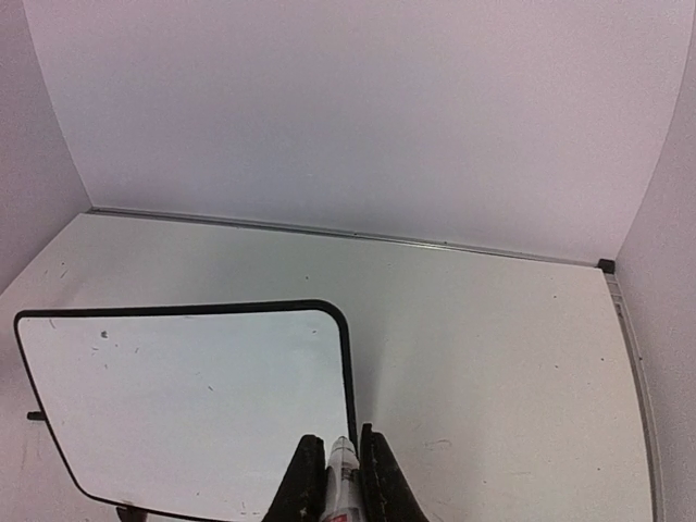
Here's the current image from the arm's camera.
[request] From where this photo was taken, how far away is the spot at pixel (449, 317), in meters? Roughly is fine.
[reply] 0.47 meters
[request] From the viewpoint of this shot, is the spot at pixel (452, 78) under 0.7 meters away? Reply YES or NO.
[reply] YES
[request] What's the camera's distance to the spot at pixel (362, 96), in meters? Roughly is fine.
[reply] 0.49 meters
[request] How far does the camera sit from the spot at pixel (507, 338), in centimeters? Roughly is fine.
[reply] 44 centimeters
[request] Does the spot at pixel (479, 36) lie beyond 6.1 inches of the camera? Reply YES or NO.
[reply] YES
